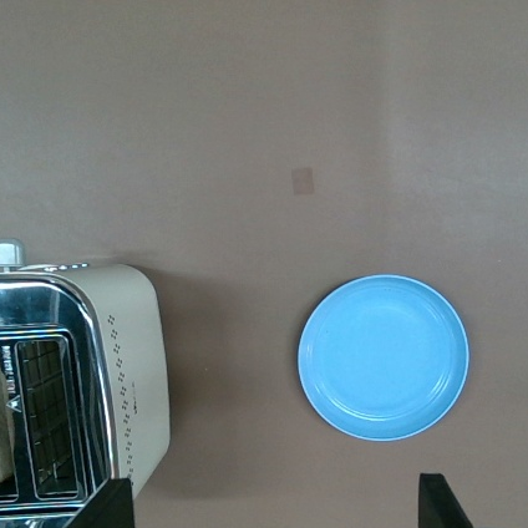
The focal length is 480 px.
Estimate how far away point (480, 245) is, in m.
0.565
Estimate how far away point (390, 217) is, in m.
0.560
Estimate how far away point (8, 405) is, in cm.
39.8
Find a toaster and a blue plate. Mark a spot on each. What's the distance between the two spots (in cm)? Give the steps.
Toaster: at (72, 330), depth: about 39.3 cm
Blue plate: at (385, 349), depth: about 57.5 cm
Gap across the image: about 28.5 cm
Depth gap = 57.5 - 39.3 = 18.2 cm
Total distance = sqrt(gap across the image^2 + depth gap^2) = sqrt(28.5^2 + 18.2^2) = 33.8 cm
